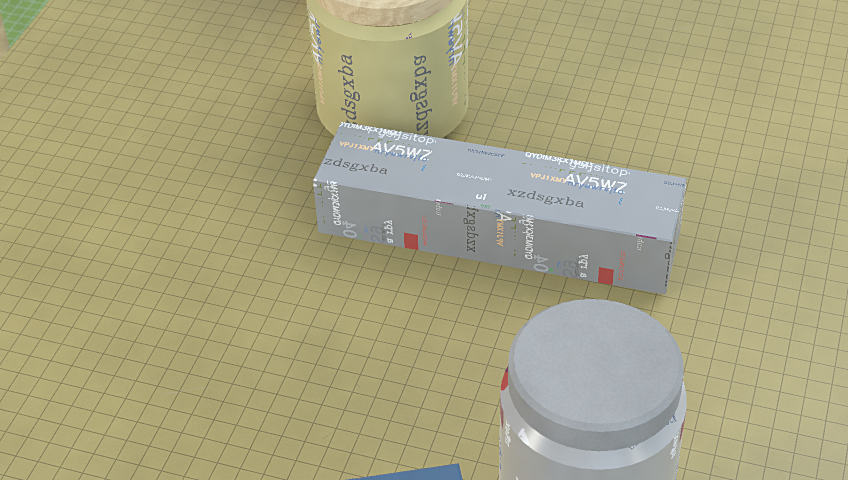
- Where along the depth axis is the jar located at <592, 396>, counting from the camera?
- 21.6 in
- i need the depth for the box located at <501, 206>
- 30.1 in
- Is the surface at <520, 471> or the surface at <174, 382> the nearer one?
- the surface at <520, 471>
- Which one is deeper in the image, the surface at <407, 28> or the surface at <635, 379>?
- the surface at <407, 28>
- What's the distance to the surface at <487, 476> from the camera position?
- 27.4 in
- Now find how far the box located at <501, 206> is from the jar located at <592, 396>.
- 9.1 in
- depth from camera for the surface at <484, 459>
- 27.7 in
